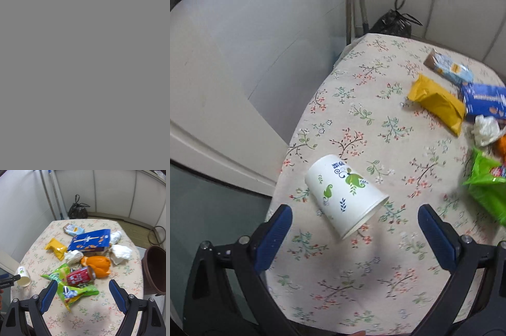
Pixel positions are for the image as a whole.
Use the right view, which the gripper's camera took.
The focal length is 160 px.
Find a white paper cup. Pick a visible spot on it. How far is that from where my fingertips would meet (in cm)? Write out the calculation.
Where the fingertips would meet: at (354, 204), depth ~ 13.1 cm
White paper cup: at (344, 192), depth ~ 14.9 cm
Ahead = object depth - fingertip depth = 14.9 - 13.1 = 1.8 cm
Right of the fingertips ~ -0.9 cm
Down from the fingertips ~ -0.6 cm
Straight-line distance = sqrt(ahead**2 + right**2 + down**2) = sqrt(1.8**2 + (-0.9)**2 + (-0.6)**2) = 2.1 cm
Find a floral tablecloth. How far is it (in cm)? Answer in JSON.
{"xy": [361, 270], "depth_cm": 17.6}
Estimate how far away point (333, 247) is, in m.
0.19
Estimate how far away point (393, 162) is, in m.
0.22
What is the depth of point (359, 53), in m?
0.30
